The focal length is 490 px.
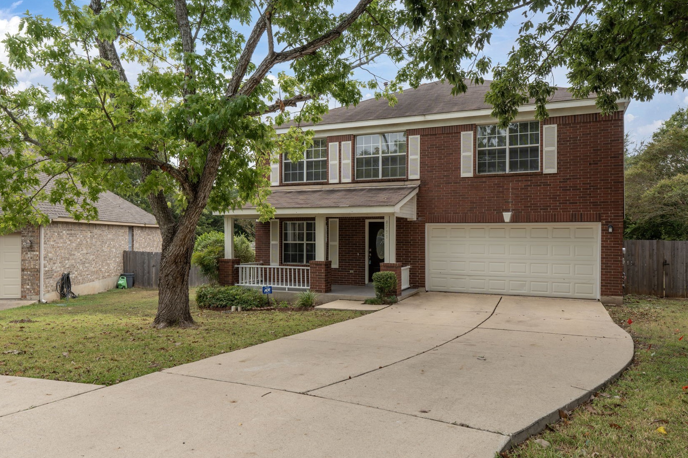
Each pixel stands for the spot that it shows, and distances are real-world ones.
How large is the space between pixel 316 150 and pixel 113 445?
1361 cm

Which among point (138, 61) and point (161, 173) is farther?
point (138, 61)

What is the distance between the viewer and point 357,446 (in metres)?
3.85

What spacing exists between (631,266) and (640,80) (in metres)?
7.14

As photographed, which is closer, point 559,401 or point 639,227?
point 559,401

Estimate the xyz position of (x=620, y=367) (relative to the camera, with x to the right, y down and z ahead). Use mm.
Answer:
(3516, 1769, 6137)

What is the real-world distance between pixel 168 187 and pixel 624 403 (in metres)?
7.90

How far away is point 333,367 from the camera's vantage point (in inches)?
251

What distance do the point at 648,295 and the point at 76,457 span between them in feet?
50.7

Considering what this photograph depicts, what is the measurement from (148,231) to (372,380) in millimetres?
21184

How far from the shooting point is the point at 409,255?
49.6ft

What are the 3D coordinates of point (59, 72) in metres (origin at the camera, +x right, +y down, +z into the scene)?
(-4.43, -2.44, 7.85)

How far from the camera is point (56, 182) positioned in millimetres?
9471

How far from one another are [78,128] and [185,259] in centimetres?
321

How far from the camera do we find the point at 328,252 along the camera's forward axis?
16350mm

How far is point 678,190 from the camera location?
21.2 metres

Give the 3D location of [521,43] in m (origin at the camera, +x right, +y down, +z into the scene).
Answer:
(3.43, -3.57, 9.48)

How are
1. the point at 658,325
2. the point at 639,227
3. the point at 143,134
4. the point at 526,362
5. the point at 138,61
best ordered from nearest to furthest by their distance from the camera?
the point at 526,362 → the point at 143,134 → the point at 658,325 → the point at 138,61 → the point at 639,227

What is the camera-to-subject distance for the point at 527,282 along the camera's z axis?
13793 millimetres

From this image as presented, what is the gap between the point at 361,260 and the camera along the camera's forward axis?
16.0 meters

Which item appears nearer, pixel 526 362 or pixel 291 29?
pixel 526 362

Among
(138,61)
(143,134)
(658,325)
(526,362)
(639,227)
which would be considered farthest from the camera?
(639,227)

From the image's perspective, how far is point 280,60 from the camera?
9.32 meters
